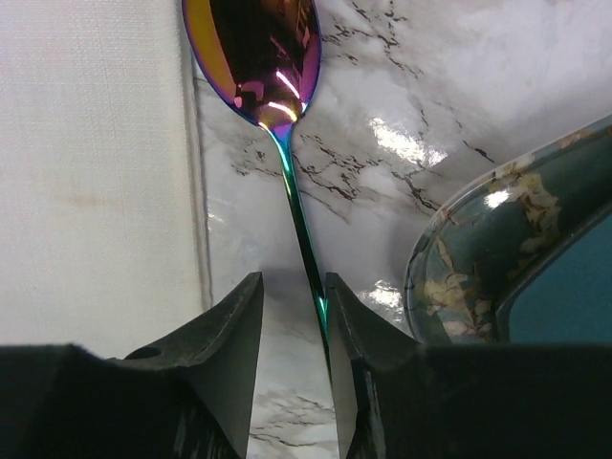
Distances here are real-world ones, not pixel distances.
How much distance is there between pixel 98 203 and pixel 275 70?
0.279 ft

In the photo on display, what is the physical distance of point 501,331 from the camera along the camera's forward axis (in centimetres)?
12.3

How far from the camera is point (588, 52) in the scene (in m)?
0.119

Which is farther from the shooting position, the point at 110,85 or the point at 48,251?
the point at 48,251

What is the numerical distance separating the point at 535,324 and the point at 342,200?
0.253 ft

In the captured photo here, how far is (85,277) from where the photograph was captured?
6.11 inches

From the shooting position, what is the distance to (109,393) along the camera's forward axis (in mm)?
39

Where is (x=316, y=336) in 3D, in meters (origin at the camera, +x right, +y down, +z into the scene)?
(0.004, 0.045, 0.162)

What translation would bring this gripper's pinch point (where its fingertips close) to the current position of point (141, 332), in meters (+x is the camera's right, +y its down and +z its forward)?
(-0.067, 0.025, 0.014)

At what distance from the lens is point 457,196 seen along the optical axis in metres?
0.117

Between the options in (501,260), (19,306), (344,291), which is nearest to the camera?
(344,291)

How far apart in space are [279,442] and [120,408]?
0.548ft

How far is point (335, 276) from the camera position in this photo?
137 millimetres

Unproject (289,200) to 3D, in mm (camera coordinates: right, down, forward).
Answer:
(-7, -12, 140)

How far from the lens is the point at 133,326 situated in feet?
0.533

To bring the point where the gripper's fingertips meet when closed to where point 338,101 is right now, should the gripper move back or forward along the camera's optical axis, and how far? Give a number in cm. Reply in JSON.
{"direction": "back", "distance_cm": 2.1}

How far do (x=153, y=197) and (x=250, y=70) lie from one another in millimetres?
60

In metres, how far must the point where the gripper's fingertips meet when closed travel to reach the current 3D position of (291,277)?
0.004

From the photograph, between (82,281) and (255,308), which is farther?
(82,281)

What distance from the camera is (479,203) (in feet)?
0.425

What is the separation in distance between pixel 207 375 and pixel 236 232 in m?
0.087

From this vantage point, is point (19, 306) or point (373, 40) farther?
point (19, 306)

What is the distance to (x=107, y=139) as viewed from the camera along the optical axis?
0.442 feet

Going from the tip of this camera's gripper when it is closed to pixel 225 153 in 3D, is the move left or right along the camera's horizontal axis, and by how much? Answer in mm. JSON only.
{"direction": "left", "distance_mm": 24}

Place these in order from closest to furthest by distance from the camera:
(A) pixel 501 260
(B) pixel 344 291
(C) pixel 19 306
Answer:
1. (B) pixel 344 291
2. (A) pixel 501 260
3. (C) pixel 19 306

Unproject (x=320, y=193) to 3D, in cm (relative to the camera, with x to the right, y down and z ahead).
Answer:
(0.4, -1.4, 14.0)

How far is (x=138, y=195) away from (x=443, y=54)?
0.119m
